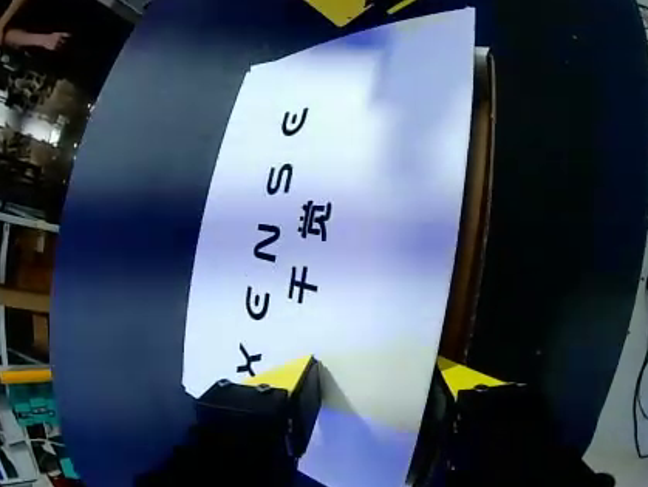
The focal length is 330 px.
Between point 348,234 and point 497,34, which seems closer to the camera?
point 348,234

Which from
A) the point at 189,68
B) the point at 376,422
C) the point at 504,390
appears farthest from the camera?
the point at 189,68

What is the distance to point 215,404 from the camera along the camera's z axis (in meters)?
0.08

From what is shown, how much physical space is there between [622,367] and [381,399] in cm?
86.9

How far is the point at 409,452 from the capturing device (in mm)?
87

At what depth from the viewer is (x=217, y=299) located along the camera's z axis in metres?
0.15

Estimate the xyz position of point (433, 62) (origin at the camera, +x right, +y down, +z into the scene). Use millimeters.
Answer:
(37, -66, 100)

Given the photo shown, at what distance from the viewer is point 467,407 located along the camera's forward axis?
2.75 inches

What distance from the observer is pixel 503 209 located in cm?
14.0

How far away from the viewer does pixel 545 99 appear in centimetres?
13.3

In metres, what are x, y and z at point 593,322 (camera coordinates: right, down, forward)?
(0.125, 0.039, 0.113)

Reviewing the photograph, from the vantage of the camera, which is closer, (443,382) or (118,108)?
(443,382)

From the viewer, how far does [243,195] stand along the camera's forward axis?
153 mm

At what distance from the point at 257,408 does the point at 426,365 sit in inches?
1.97

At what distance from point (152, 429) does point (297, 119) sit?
0.987ft

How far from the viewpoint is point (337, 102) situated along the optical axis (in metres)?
0.13

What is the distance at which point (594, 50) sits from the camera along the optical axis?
0.12m

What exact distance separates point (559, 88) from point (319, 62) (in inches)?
5.13

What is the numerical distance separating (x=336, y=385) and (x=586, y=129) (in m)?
0.17

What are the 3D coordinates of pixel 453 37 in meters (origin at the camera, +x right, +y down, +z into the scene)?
(0.045, -0.077, 0.096)

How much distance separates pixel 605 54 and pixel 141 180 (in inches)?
15.35

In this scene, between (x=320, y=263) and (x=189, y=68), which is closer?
(x=320, y=263)

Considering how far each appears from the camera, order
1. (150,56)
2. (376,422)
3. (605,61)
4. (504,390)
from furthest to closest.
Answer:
1. (150,56)
2. (605,61)
3. (376,422)
4. (504,390)
